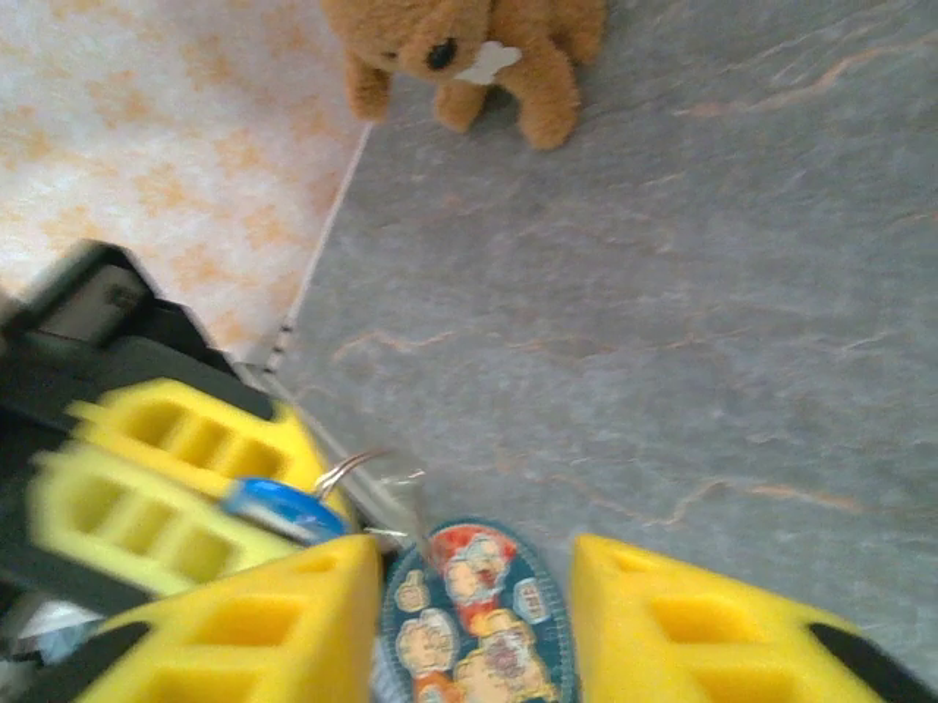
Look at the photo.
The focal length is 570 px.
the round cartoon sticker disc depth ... 44.0 centimetres
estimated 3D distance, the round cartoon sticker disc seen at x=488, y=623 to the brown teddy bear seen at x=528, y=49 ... 43.7 centimetres
